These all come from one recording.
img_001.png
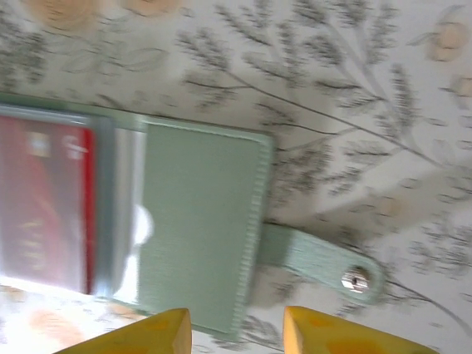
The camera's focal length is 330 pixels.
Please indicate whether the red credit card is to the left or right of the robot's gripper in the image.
left

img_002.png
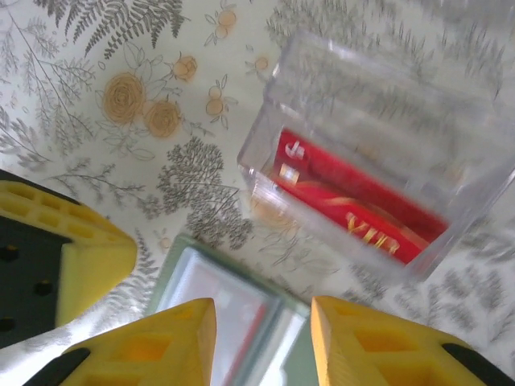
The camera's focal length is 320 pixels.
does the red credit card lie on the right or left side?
right

